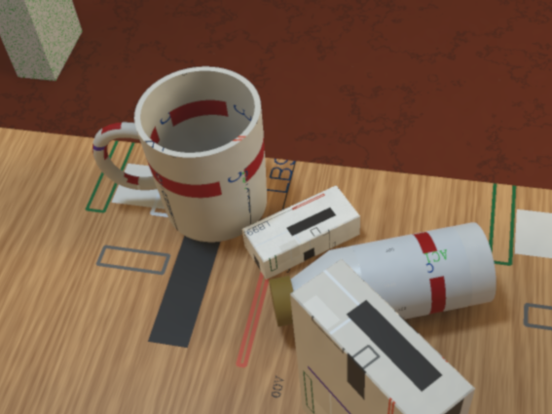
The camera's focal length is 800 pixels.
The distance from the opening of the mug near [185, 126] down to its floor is 8.8 cm.
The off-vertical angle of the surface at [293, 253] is 1°.
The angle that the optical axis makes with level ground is 51°.
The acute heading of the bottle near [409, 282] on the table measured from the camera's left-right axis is 11°.
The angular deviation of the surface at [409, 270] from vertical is 66°.
